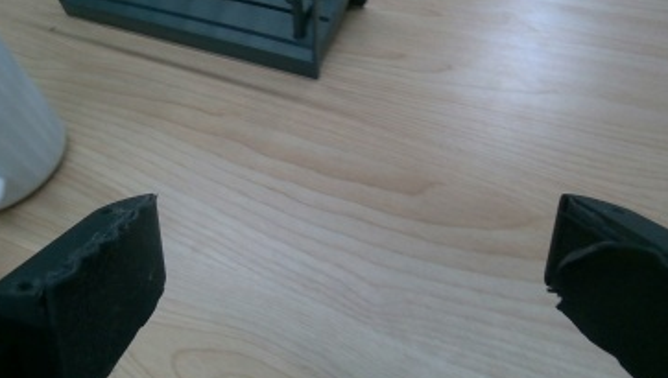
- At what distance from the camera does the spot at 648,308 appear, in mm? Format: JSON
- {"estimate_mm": 67}
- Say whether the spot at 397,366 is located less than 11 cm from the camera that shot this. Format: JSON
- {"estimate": false}
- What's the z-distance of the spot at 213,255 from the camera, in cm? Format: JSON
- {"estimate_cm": 19.2}
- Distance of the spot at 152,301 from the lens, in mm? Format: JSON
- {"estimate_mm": 83}
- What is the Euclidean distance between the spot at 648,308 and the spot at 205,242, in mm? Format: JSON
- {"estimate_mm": 173}
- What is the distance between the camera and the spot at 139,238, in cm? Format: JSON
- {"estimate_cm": 7.8}
